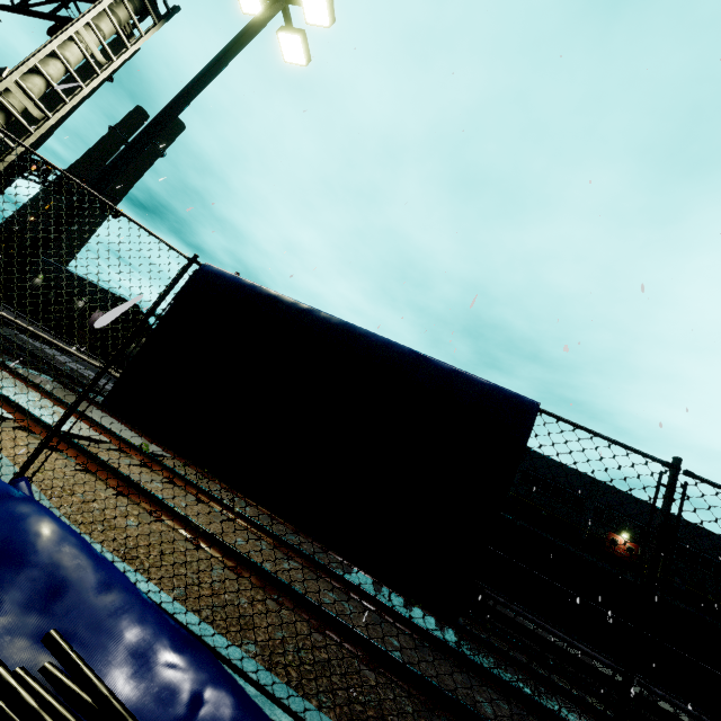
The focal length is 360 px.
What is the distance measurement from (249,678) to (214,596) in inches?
52.3

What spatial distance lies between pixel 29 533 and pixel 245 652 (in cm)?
207

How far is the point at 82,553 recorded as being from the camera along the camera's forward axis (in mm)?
2650

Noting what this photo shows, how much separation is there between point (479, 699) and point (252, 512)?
18.6 feet

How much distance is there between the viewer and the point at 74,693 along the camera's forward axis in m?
1.97

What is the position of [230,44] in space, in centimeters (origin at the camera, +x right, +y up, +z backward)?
(-261, 633, -723)

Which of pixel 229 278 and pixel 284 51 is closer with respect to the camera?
pixel 229 278

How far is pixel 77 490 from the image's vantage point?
4.63m

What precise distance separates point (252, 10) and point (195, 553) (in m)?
11.2

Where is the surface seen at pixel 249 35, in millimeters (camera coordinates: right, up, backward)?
(-2287, 6698, -7430)

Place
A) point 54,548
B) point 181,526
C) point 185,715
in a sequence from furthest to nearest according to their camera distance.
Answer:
point 181,526
point 54,548
point 185,715

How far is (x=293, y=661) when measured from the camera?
3475 mm

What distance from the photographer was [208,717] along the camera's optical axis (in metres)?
2.21

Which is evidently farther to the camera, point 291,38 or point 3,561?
point 291,38

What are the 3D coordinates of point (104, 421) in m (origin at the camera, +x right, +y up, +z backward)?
(-6.58, -1.58, -9.25)

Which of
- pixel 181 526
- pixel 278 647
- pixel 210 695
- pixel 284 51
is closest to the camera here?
pixel 210 695

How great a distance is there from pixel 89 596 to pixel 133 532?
2.12 metres

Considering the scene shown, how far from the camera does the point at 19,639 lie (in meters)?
2.10

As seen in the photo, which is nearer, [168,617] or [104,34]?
[168,617]

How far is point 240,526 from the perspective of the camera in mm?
6762

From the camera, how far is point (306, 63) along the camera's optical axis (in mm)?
8812

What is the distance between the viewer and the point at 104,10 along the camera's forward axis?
23.8 ft

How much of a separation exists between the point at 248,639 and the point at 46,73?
10363mm
